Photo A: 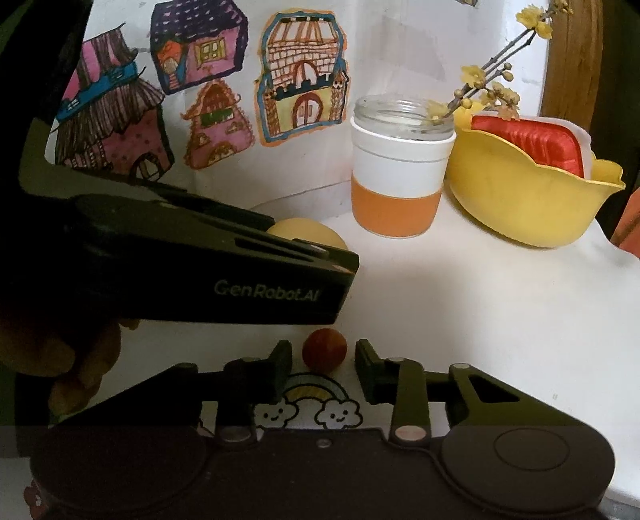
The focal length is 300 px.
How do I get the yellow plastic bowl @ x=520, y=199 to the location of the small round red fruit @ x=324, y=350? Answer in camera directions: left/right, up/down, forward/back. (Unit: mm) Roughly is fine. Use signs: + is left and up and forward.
[157, -102, -38]
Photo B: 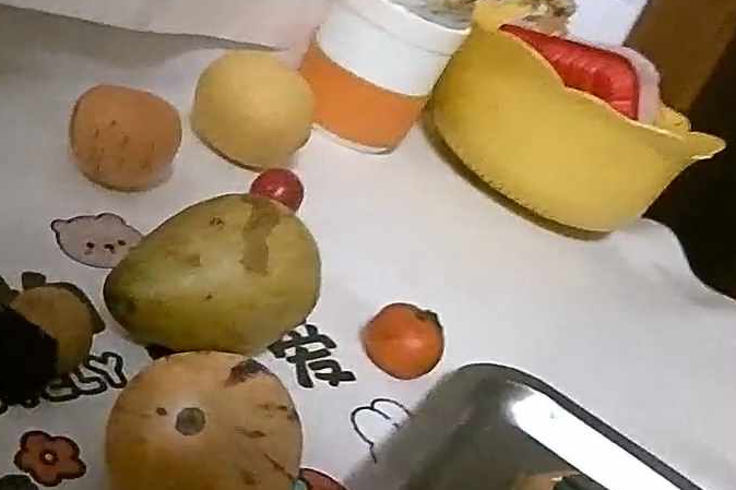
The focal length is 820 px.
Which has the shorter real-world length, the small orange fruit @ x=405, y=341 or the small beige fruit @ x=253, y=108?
small orange fruit
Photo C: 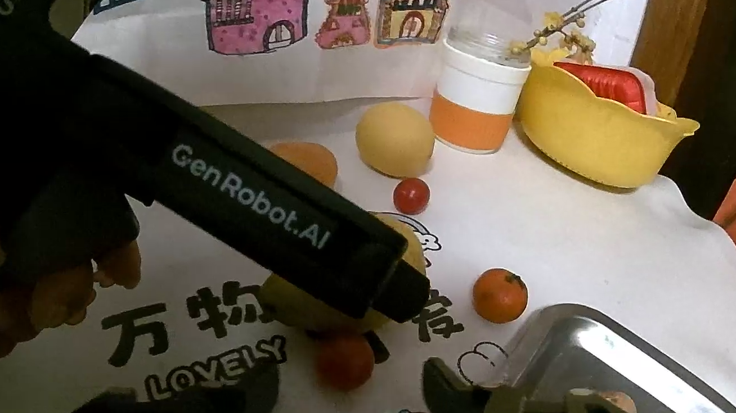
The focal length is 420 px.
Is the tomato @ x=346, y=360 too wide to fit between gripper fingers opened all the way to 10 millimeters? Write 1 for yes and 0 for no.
1
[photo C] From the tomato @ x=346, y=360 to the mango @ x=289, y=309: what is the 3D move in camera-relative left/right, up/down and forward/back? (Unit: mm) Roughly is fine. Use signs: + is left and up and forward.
[23, 20, 7]
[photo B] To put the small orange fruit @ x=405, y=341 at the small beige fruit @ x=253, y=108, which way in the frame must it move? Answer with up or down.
up
